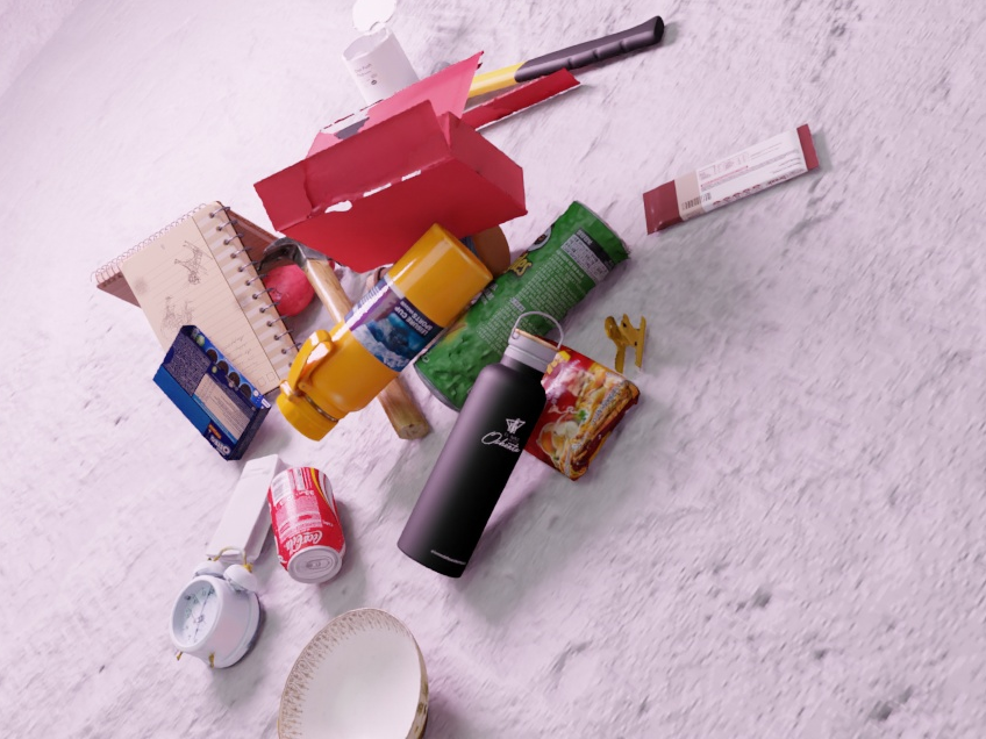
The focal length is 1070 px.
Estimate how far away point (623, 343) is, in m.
0.894
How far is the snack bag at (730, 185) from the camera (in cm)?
96.7
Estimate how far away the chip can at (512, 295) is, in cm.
99.9
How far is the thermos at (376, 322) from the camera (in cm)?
101.2
